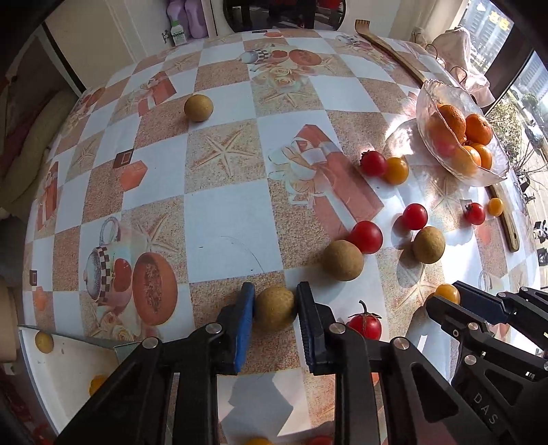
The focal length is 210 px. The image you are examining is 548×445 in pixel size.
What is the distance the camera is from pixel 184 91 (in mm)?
185

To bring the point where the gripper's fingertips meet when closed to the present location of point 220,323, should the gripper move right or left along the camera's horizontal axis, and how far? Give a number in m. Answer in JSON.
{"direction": "left", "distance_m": 0.023}

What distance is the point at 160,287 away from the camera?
13.0 centimetres

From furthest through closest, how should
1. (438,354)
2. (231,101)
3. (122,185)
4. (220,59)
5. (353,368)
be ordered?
(220,59) > (231,101) > (122,185) > (438,354) > (353,368)

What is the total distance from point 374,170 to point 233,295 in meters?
0.13

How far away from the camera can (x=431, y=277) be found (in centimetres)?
12.9

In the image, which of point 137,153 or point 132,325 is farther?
point 137,153

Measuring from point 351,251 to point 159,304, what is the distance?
0.13 metres

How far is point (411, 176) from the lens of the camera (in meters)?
0.15

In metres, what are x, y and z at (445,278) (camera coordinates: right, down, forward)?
(0.136, 0.036, 0.127)

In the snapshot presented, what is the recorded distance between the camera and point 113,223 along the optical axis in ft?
0.47

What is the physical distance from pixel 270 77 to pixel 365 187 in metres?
0.16

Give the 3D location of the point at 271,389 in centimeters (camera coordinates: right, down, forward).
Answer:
(-0.3, 10.2, 11.1)

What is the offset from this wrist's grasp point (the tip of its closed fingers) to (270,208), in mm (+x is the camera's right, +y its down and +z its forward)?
(-4, -52, 13)

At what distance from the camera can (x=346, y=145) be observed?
0.16 m

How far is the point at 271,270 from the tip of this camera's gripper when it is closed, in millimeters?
12

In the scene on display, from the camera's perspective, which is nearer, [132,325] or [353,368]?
[353,368]

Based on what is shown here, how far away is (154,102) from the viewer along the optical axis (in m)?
0.18

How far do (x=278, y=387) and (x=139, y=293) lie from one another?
119mm

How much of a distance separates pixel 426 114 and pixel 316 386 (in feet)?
0.77

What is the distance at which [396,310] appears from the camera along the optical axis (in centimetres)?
12.3

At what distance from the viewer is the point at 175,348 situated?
0.07 meters

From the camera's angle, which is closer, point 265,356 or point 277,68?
point 265,356

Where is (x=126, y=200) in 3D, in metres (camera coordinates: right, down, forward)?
(-0.130, -0.029, 0.148)

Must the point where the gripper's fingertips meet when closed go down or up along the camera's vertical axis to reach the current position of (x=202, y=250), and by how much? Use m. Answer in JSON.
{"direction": "up", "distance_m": 0.024}

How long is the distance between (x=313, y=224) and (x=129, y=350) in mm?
169

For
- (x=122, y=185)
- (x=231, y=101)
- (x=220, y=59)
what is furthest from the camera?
(x=220, y=59)
